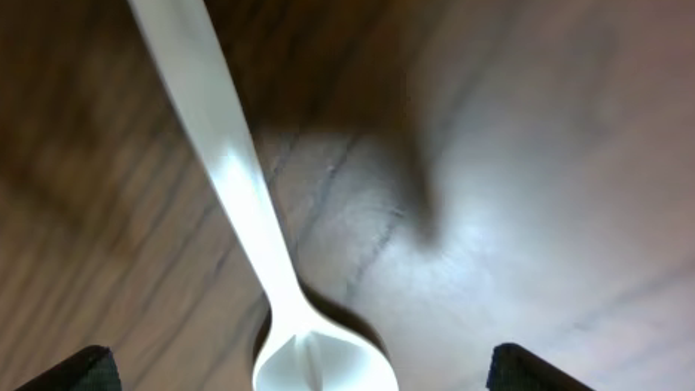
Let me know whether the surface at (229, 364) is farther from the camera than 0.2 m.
No.

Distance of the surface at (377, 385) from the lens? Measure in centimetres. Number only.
12

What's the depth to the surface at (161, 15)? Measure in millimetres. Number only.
78

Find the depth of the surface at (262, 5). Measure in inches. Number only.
3

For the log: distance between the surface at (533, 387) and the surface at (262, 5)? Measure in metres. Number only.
0.08

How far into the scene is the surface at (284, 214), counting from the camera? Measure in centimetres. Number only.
10

